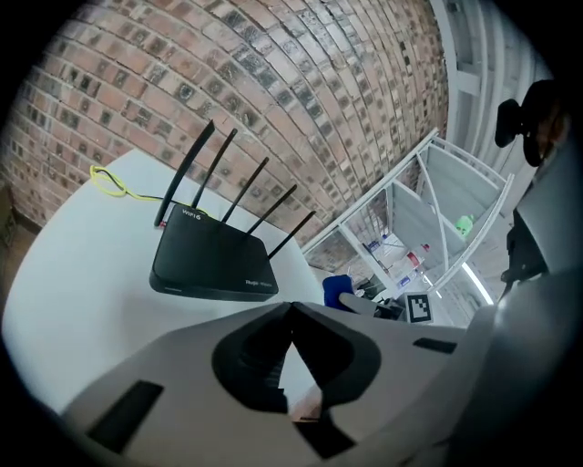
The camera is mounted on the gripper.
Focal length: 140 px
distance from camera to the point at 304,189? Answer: It's roughly 620 millimetres from the lens.
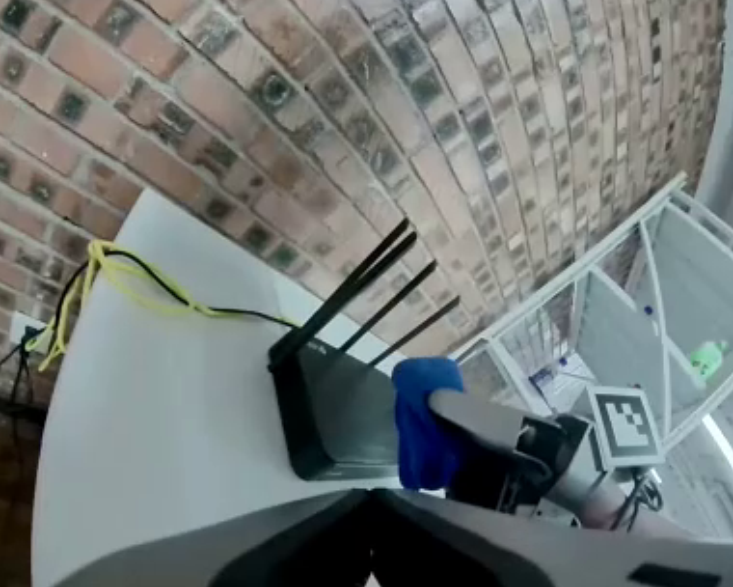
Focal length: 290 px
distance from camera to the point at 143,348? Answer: It's roughly 210 millimetres from the lens.
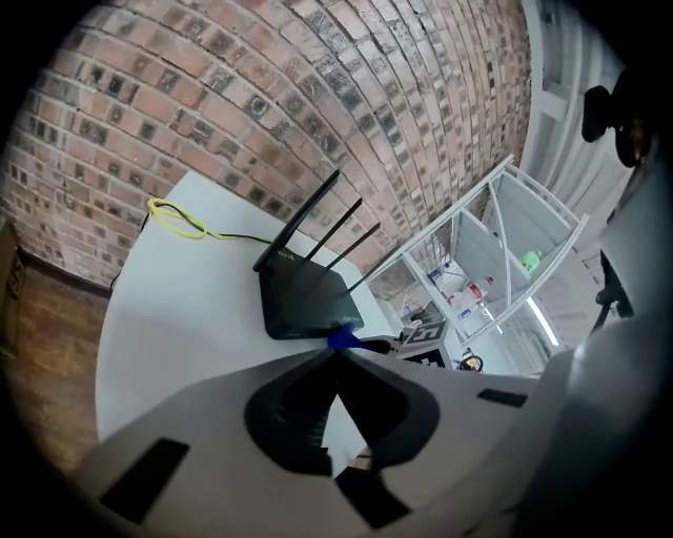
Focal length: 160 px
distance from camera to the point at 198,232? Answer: It's roughly 221 millimetres from the lens.
